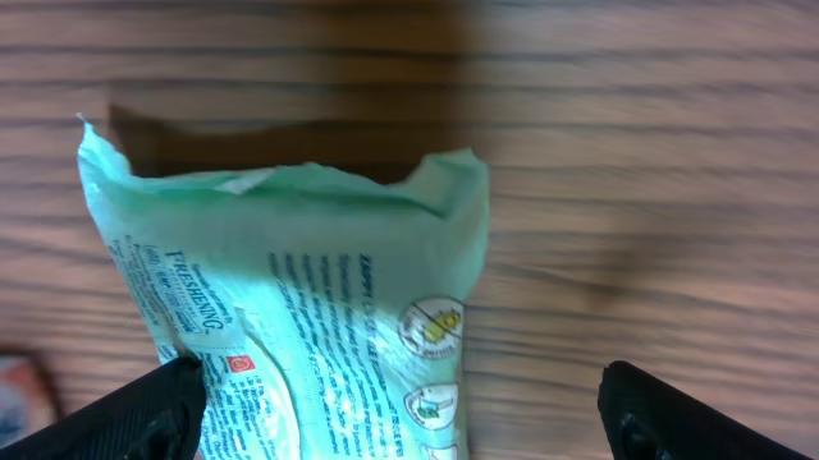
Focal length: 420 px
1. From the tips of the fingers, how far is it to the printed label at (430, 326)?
~2.2 cm.
